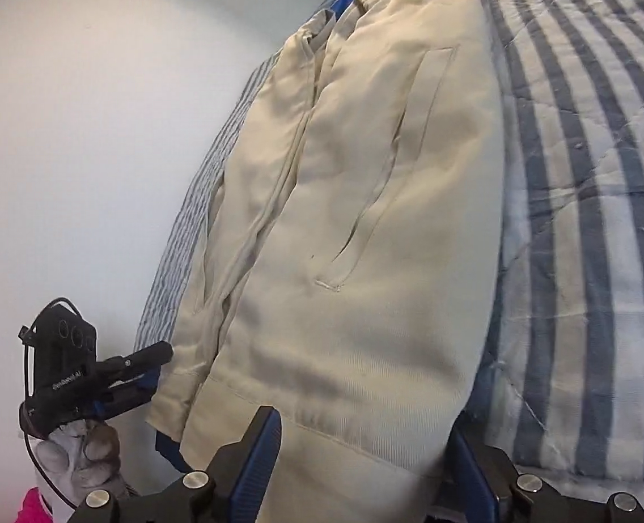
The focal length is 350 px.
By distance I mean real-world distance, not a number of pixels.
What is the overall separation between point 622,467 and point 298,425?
0.12 metres

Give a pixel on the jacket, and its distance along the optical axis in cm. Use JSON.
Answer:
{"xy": [369, 241], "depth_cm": 16.5}

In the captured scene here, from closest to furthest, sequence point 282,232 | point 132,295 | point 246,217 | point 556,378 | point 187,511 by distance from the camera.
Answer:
point 187,511 < point 556,378 < point 282,232 < point 246,217 < point 132,295

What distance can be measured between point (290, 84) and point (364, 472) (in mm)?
367

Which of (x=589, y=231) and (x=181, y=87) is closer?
(x=589, y=231)

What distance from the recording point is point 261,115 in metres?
0.37

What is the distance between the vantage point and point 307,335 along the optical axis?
6.24 inches

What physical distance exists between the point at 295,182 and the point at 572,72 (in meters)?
0.21

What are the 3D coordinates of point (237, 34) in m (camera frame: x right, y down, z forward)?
(-0.246, -0.650, 0.819)

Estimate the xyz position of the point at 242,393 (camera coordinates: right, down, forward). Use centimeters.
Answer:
(-4.2, 6.7, 16.9)

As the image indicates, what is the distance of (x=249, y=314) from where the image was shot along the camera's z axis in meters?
0.20

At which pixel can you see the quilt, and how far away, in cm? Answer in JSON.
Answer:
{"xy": [636, 211], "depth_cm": 8.8}

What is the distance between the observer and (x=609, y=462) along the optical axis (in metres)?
0.06

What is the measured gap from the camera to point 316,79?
1.088 ft

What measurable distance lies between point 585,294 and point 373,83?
0.638 ft

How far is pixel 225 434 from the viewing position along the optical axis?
0.16m

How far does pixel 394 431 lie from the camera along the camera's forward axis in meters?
0.10

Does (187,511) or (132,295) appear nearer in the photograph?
(187,511)

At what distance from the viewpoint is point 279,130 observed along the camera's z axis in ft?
1.08
